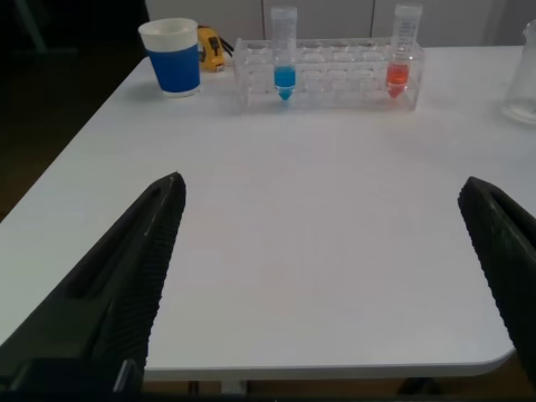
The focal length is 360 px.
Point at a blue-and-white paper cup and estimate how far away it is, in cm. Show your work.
Pixel: (169, 35)
Edges: (150, 58), (198, 56)
Span in pixels = √((198 − 150)² + (58 − 56)²) = 48 px
Physical span ≈ 6.4 cm
Distance = focal length × physical span / span in pixels = 360 × 6.4 / 48 = 48.0 cm
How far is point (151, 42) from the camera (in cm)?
47.2
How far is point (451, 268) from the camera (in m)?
0.279
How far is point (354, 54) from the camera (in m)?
0.461
